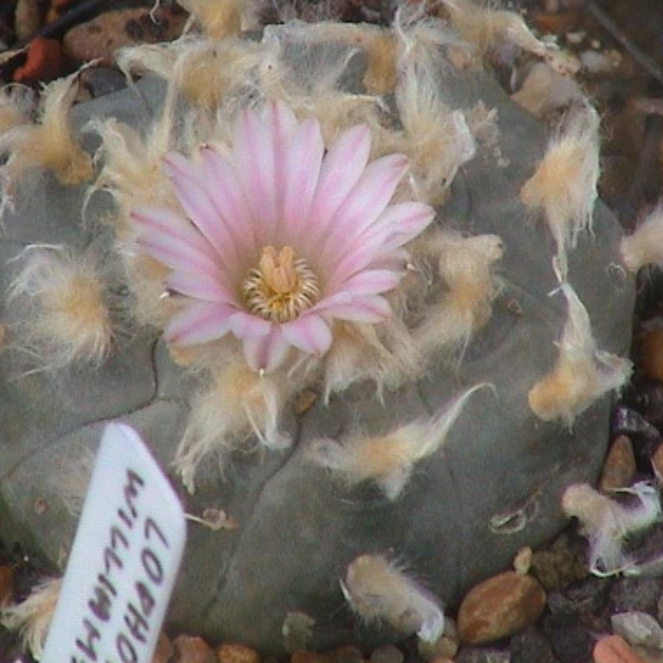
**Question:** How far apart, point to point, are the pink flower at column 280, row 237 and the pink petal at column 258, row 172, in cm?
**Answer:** 0.9 centimetres

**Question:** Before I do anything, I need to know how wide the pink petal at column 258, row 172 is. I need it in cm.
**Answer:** 0.4 centimetres

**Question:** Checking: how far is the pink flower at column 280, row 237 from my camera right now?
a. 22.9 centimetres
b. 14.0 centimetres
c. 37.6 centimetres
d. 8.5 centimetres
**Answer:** a

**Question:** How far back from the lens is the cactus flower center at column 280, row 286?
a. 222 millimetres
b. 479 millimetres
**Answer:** a

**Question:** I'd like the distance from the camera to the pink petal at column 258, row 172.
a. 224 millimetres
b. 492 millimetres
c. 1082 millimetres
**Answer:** a

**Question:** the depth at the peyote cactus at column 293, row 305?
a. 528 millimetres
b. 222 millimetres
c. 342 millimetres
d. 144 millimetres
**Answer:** b

